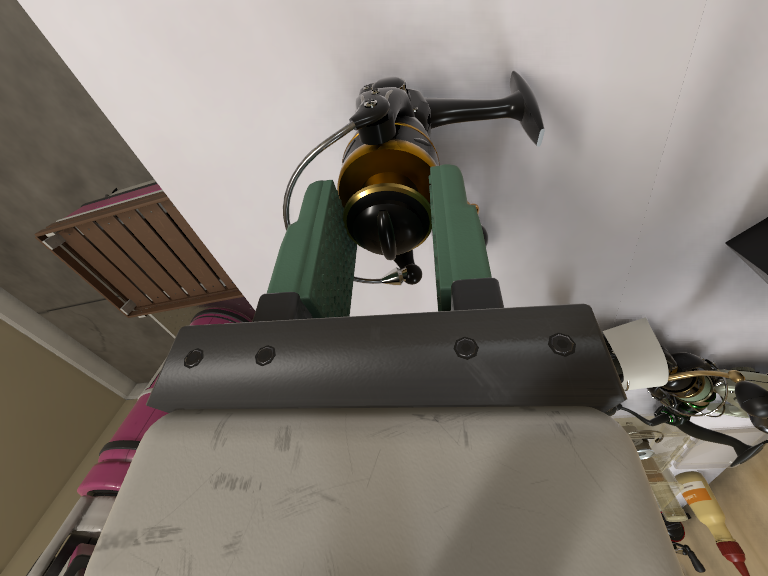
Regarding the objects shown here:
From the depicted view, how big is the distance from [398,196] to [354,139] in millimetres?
38

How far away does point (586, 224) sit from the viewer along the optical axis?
240mm

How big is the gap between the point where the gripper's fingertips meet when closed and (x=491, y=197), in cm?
13.2

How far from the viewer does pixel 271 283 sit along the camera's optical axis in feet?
0.297

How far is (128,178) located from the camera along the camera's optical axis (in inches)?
40.99

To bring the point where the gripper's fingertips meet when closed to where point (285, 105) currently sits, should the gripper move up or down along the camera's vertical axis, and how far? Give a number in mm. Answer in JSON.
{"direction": "up", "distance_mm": 84}

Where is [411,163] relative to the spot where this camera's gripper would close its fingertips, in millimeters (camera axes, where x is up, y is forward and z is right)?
(17, -8, 9)

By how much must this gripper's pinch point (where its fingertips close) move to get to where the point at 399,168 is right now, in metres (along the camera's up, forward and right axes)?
(0.015, -0.006, 0.004)

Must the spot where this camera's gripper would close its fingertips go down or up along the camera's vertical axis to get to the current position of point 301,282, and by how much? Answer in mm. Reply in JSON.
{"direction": "down", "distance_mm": 29}

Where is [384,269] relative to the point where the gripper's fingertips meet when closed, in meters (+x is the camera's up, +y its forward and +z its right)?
(-0.014, 0.152, -0.001)

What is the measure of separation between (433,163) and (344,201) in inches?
1.59

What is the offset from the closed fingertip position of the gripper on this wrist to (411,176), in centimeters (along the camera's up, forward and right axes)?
(1.3, -0.3, 0.9)

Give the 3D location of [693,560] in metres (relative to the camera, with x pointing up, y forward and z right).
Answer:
(-0.510, 0.589, 0.580)

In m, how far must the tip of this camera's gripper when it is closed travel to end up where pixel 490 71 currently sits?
0.122

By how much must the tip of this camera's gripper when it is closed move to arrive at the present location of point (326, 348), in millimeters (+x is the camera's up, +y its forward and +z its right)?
(-44, -60, -14)

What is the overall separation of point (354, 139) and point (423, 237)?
49 millimetres

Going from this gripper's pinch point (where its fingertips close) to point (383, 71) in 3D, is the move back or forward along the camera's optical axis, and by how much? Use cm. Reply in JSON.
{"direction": "forward", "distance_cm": 5.5}

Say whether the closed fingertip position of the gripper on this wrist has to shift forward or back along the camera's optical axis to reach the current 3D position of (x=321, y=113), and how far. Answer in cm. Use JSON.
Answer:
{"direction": "forward", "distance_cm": 7.2}

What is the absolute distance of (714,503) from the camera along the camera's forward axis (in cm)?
49.0

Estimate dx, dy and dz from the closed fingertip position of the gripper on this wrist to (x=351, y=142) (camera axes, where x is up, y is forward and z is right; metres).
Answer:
(0.030, 0.005, -0.016)
